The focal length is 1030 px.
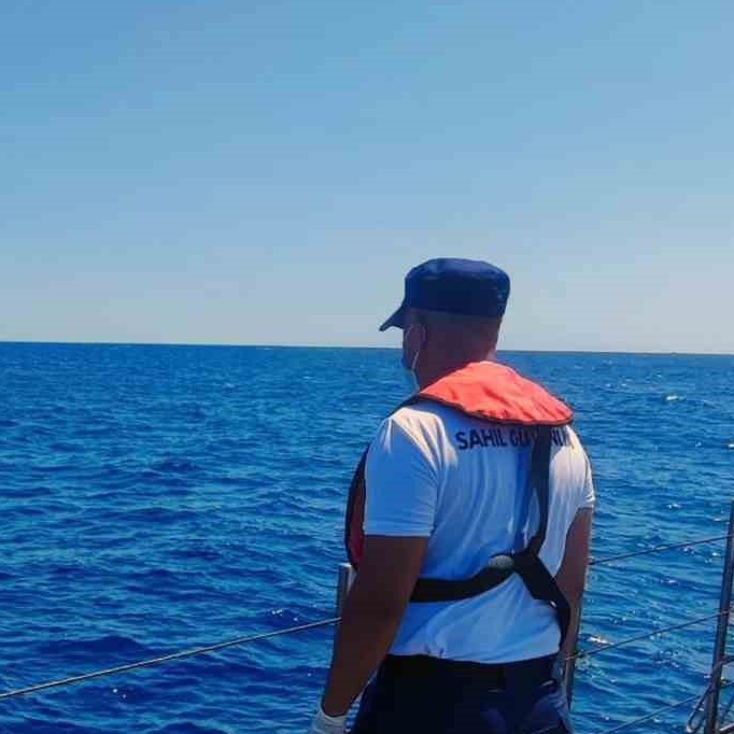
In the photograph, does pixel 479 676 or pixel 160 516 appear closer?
pixel 479 676

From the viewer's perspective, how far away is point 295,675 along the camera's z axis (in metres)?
14.4

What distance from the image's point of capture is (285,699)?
13.2 metres

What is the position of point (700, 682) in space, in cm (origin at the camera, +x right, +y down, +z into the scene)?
(434, 427, 1434)

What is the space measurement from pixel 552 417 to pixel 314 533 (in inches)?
874

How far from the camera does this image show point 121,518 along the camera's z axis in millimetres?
25697

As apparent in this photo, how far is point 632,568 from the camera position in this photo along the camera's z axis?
20.4 m

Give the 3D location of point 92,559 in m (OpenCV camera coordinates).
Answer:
(-5.80, 4.09, 20.83)

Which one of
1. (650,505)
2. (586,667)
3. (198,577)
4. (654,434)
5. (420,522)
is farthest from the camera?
(654,434)

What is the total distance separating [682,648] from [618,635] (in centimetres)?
136

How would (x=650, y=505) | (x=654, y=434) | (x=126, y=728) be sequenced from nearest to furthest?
(x=126, y=728) → (x=650, y=505) → (x=654, y=434)

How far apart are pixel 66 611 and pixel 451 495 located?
52.2 feet

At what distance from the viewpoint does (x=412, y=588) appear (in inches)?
88.1

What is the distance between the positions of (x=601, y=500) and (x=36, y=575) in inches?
600

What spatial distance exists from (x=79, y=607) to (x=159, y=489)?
13993mm

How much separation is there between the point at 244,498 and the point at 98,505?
13.9ft

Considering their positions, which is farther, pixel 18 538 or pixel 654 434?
pixel 654 434

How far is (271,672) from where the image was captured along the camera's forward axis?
14.5m

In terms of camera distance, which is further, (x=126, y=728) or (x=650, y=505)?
(x=650, y=505)

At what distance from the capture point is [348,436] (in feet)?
161

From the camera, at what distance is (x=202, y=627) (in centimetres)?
1572

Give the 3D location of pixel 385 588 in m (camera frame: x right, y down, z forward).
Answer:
(0.04, 0.48, 2.20)

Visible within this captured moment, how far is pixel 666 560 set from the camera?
2172 cm
